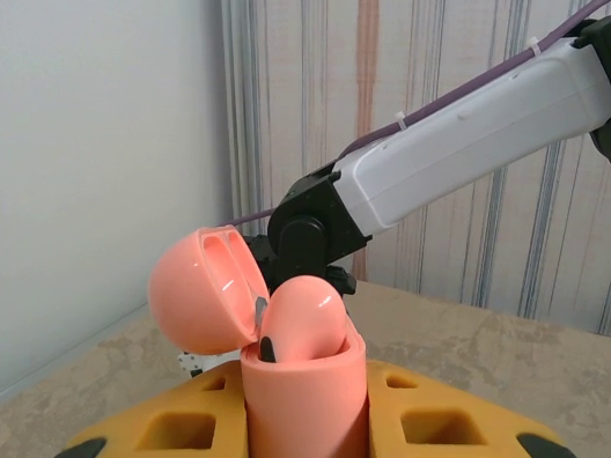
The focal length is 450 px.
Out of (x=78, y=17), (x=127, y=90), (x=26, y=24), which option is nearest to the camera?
(x=26, y=24)

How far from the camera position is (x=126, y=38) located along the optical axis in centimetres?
69.1

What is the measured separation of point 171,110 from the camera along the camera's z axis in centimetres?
80.3

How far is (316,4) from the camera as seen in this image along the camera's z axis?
753 millimetres

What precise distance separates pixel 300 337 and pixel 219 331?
0.013 meters

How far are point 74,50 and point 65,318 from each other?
0.398 m

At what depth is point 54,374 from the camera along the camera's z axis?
1.872 ft

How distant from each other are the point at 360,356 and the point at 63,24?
2.269 ft

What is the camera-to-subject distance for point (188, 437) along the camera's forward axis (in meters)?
0.072

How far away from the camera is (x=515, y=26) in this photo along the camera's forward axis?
633 mm

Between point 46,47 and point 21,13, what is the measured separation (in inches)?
1.88

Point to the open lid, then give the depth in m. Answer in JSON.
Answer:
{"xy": [198, 303], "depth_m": 0.069}

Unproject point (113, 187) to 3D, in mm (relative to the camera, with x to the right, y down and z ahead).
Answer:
(-310, -67, 725)

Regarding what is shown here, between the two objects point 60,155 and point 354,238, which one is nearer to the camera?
point 354,238

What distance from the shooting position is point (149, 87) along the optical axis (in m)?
0.751

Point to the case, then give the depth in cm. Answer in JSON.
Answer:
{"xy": [301, 418], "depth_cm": 6.8}

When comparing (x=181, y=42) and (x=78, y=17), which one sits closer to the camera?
(x=78, y=17)

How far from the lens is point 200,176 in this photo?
90.9cm

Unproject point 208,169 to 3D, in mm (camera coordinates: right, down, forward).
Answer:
(-199, -123, 927)
